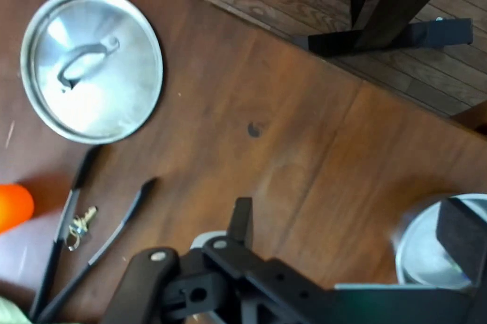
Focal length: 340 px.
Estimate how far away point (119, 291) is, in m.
0.09
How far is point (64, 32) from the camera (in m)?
0.45
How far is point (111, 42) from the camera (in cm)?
44.2
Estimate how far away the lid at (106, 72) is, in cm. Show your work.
True size: about 19.5 cm
Edge pixels: (20, 72), (163, 72)
Apparent size = 163 - 20 = 143 px
Depth = focal length * true size / apparent size = 340 * 19.5 / 143 = 46.4 cm
